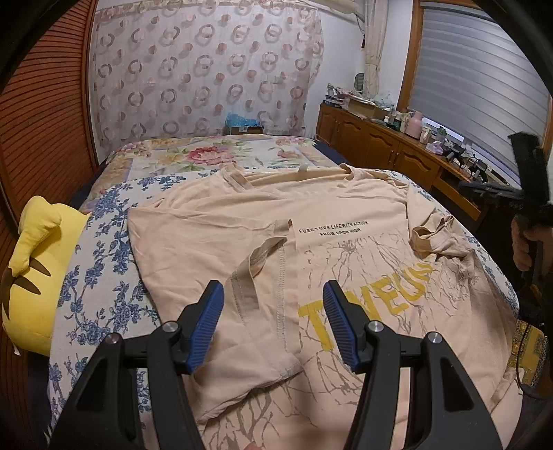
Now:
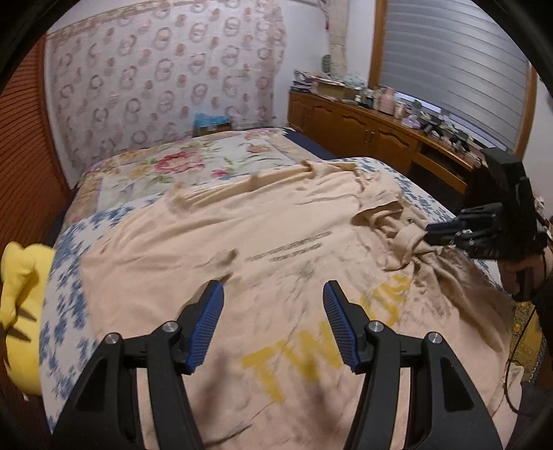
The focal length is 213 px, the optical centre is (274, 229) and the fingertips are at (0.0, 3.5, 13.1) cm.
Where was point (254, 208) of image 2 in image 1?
[302, 194]
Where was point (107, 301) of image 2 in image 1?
[160, 249]
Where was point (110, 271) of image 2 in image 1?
[164, 223]
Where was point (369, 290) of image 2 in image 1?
[399, 270]
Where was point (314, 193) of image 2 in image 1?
[352, 191]
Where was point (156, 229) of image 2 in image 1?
[212, 196]
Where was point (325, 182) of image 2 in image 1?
[361, 184]
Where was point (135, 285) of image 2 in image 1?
[193, 237]
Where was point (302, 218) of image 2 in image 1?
[344, 208]
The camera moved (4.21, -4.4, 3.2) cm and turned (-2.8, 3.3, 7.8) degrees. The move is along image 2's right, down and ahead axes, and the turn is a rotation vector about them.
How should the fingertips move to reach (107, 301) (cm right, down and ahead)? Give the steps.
In image 1: (160, 249)
Lens distortion: too large to triangulate
Estimated depth ~ 14.8 cm
Right of the camera ~ -16.0 cm
Down from the camera ~ 6.9 cm
Offset = (right, down, depth) - fingertips = (-16.0, 6.9, 14.8) - (0.0, 3.5, 13.1) = (-16.0, 3.4, 1.7) cm
Between the fingers? no
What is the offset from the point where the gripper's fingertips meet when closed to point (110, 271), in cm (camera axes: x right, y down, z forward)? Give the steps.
In image 1: (164, 223)
Lens distortion: too large to triangulate
Estimated depth ~ 17.1 cm
Right of the camera ~ -17.3 cm
Down from the camera ~ 4.3 cm
Offset = (right, down, depth) - fingertips = (-17.3, 4.3, 17.1) - (0.0, 3.5, 13.1) = (-17.3, 0.8, 4.0) cm
Between the fingers? no
